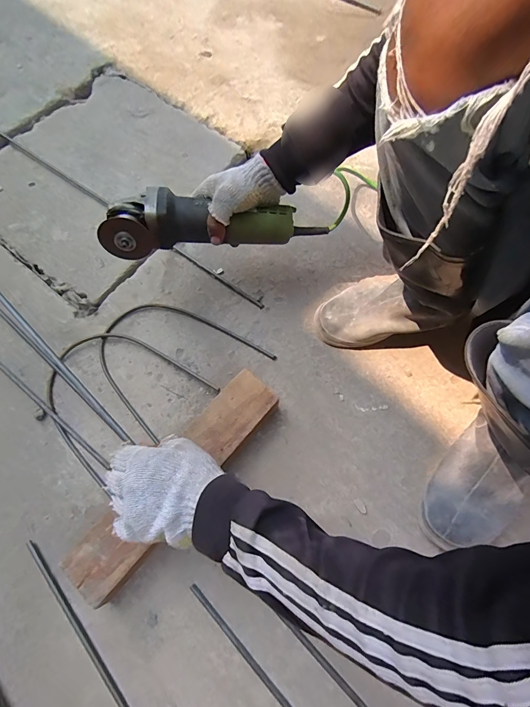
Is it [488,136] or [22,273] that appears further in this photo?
[22,273]

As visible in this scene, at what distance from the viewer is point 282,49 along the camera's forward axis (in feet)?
3.27

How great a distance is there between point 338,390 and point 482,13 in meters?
0.46

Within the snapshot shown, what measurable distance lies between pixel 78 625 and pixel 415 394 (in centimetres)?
58.5

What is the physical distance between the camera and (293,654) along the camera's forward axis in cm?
44.3

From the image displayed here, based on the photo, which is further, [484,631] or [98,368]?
[98,368]

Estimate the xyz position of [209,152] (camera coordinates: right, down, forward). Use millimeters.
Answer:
(-133, -479, 840)

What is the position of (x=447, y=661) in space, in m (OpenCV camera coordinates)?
(0.089, 0.150, 0.169)

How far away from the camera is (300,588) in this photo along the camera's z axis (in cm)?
23.6

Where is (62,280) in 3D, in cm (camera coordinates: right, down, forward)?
(-40.2, -14.4, 69.1)

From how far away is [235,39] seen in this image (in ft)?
3.38

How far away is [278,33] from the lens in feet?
3.38

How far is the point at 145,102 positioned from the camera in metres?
0.92

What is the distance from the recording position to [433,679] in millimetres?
170

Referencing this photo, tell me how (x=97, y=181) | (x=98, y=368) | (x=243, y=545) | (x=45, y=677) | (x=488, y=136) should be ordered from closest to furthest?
1. (x=488, y=136)
2. (x=243, y=545)
3. (x=45, y=677)
4. (x=98, y=368)
5. (x=97, y=181)

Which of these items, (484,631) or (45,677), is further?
(45,677)

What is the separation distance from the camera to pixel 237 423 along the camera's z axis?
1.649ft

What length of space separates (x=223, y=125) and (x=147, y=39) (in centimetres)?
44.4

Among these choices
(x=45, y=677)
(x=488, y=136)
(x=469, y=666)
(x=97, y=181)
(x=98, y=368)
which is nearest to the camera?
(x=469, y=666)

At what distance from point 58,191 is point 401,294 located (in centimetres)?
78.4

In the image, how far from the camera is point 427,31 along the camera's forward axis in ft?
0.67

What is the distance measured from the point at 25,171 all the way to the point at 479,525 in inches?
44.56

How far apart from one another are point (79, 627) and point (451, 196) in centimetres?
63.9
